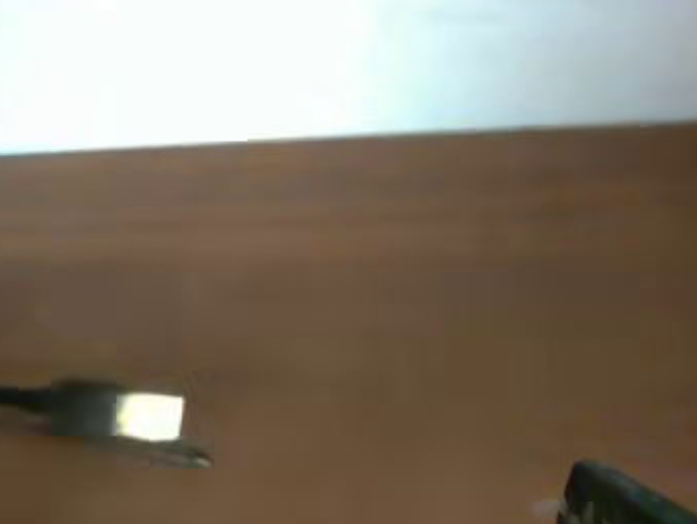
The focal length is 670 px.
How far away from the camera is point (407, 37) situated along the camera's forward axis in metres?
0.568

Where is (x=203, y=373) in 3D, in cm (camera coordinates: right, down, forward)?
(-10.7, 8.2, 47.8)

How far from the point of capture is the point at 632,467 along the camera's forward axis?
42.8 centimetres

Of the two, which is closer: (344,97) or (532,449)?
(532,449)

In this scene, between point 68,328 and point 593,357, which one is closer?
point 593,357

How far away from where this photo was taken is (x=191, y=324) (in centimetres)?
50.8

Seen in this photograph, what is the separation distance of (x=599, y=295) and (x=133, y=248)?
371 millimetres

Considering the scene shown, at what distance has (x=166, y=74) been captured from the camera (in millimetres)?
589

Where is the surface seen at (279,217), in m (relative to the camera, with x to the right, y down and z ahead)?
(-0.062, -0.038, 0.577)

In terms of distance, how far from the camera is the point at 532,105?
0.621 m

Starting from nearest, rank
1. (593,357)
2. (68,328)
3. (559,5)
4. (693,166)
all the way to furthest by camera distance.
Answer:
(593,357), (68,328), (559,5), (693,166)

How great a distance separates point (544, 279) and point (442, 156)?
156 millimetres

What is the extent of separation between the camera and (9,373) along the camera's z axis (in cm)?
48.3

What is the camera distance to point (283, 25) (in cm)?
55.6

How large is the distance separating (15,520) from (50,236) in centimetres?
26.4

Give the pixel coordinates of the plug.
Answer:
(129, 416)

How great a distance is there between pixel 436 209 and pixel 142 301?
25.7 centimetres

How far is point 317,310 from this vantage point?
51.3 cm
